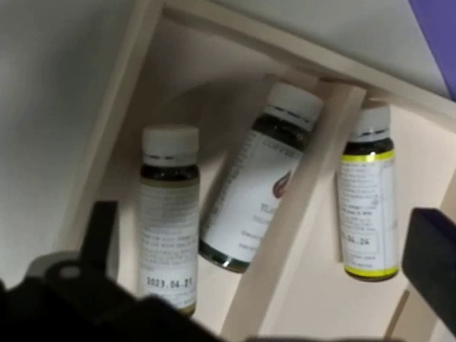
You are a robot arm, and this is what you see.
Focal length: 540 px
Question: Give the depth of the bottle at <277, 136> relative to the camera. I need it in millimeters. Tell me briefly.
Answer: The bottle at <277, 136> is at a depth of 210 millimeters.

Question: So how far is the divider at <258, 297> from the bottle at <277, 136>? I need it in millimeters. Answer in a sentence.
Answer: The vector from the divider at <258, 297> to the bottle at <277, 136> has a length of 69 millimeters.

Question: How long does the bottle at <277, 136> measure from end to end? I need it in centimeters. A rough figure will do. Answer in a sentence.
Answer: The actual length of the bottle at <277, 136> is close to 8 centimeters.

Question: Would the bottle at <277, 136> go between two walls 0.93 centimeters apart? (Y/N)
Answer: N.

